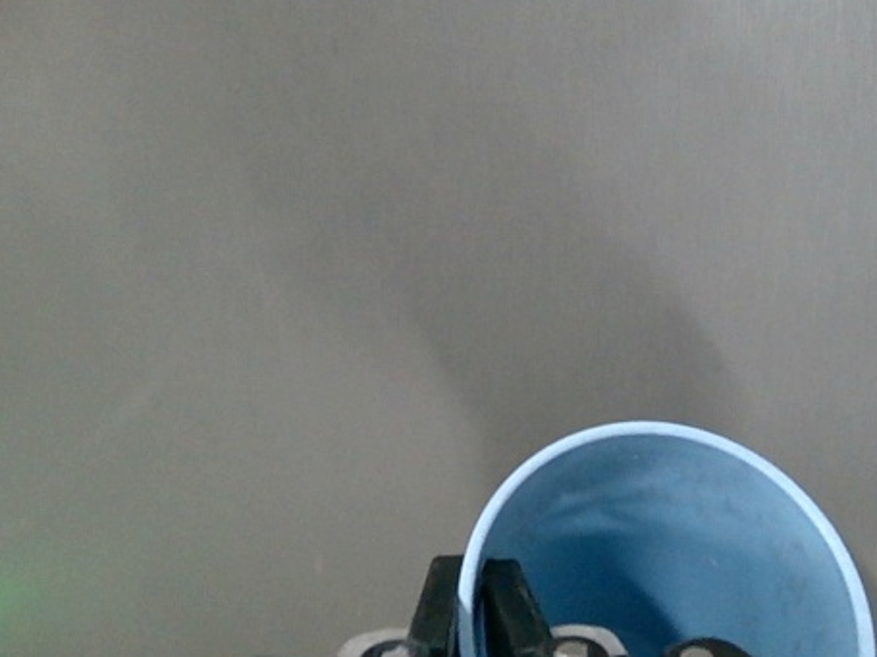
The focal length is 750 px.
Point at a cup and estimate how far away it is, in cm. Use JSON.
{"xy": [656, 534], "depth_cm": 18.6}
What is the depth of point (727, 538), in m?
0.173
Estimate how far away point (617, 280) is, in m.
0.239
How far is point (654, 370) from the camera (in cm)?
23.6
